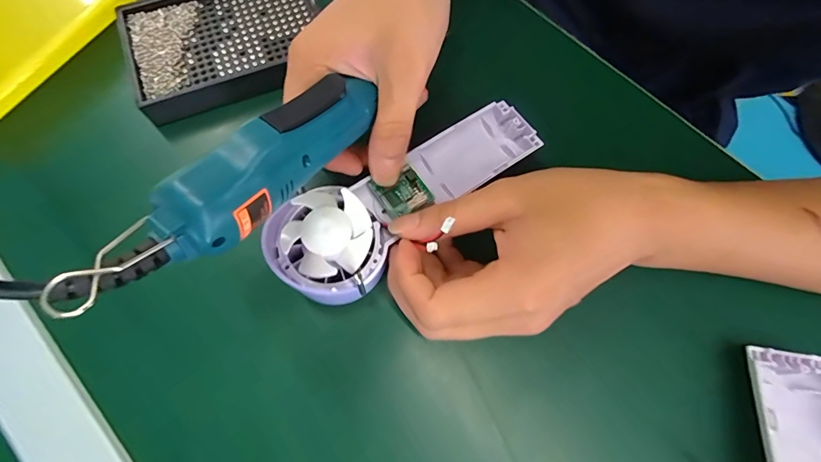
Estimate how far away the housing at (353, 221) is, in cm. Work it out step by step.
Edge pixels: (284, 283), (501, 100)
Physical size ~ 16.7 cm
Apparent size = sqrt((501 - 284)**2 + (283 - 100)**2) = 284 px
Focal length ~ 400 px
Distance = focal length * physical size / apparent size = 400 * 16.7 / 284 = 23.5 cm
